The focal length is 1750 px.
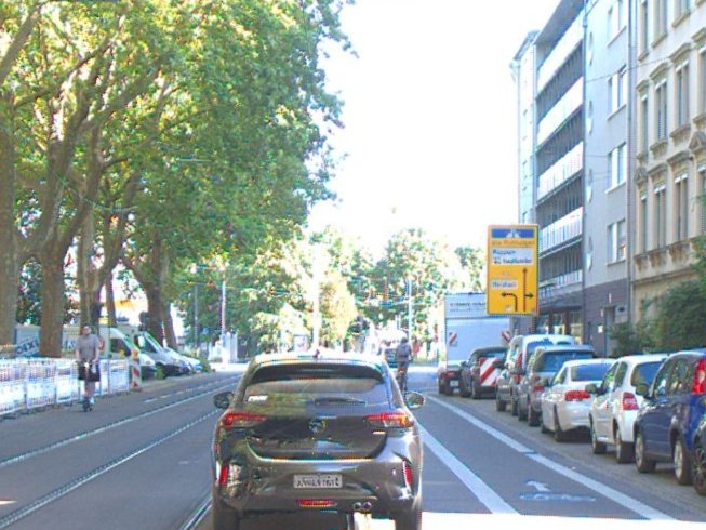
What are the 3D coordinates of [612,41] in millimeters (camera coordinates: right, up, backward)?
(10273, 8436, -69341)

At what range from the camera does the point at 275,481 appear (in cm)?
1317

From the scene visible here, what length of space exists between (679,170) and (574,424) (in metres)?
26.7

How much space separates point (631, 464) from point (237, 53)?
115 feet

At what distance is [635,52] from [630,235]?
6324mm

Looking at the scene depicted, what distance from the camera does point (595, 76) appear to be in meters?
73.5

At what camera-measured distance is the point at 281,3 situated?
56.6 metres

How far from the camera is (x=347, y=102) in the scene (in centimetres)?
6614

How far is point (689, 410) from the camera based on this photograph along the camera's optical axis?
20.2m

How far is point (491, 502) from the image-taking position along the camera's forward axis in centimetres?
1716

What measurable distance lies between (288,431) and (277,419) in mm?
117

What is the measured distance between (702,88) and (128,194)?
103ft

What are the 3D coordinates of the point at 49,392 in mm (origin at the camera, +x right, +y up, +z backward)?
(-7553, -3007, -43511)

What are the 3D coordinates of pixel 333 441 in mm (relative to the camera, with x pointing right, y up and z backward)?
(-140, -1248, -12905)

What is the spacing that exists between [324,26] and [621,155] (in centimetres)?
1507

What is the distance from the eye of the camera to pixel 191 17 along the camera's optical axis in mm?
55164

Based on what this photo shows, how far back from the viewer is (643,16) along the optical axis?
62.4 m

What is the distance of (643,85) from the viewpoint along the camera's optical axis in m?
61.5
